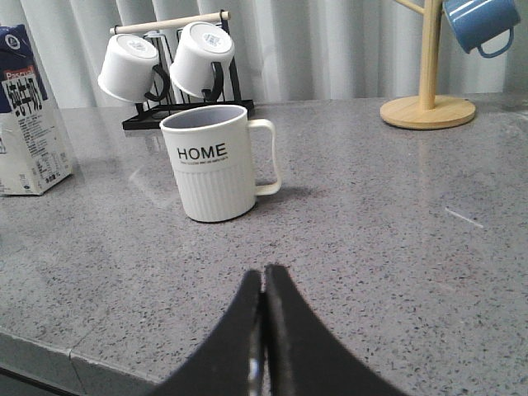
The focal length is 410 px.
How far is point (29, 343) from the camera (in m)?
0.28
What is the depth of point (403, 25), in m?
0.68
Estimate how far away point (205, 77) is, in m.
0.65
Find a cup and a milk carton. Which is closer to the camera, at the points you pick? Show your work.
Cup: at (208, 142), depth ≈ 35.1 cm
Milk carton: at (34, 156), depth ≈ 50.9 cm
Compare the depths: 35.1 < 50.9
Closer: cup
